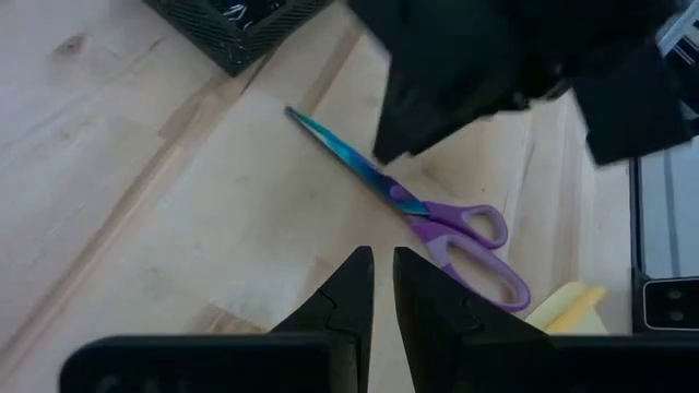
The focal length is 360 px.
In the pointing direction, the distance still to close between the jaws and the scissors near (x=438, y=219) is 128 millimeters.
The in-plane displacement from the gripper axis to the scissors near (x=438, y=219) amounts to 49 millimeters to the right and 41 millimeters down.
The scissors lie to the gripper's right.
